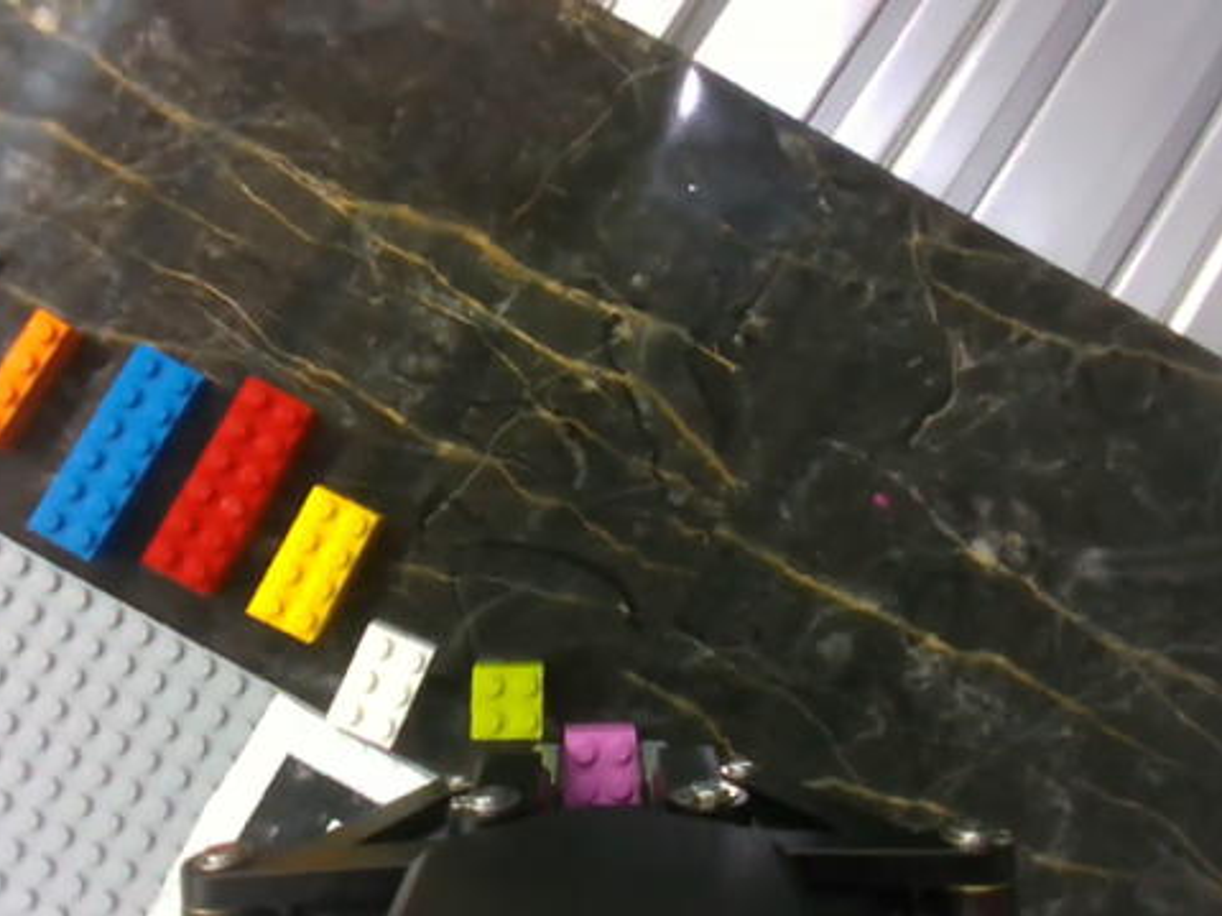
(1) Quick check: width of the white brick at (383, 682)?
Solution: Approximately 1.7 centimetres
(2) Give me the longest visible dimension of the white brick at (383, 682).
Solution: Approximately 2.5 centimetres
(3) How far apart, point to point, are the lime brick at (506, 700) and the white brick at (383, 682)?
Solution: Approximately 2.8 centimetres
